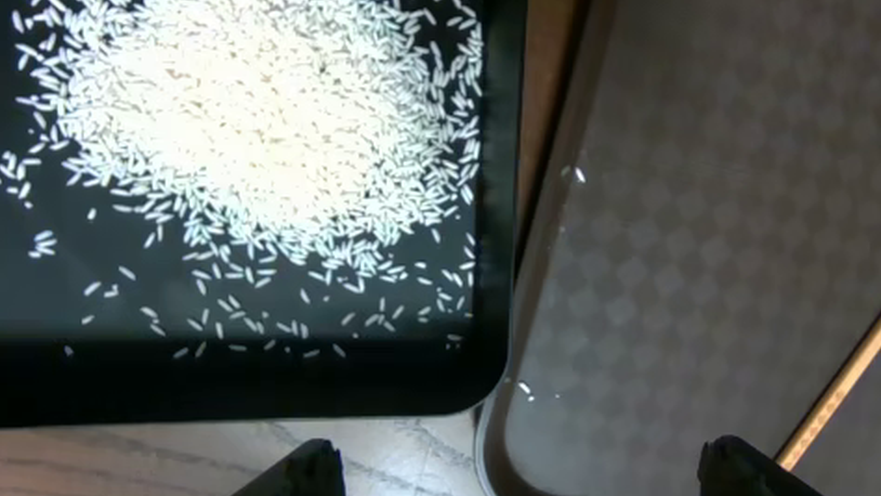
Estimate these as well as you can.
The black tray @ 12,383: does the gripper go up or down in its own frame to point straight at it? down
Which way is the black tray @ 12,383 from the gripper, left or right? left
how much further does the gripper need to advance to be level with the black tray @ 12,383 about 4.2 in
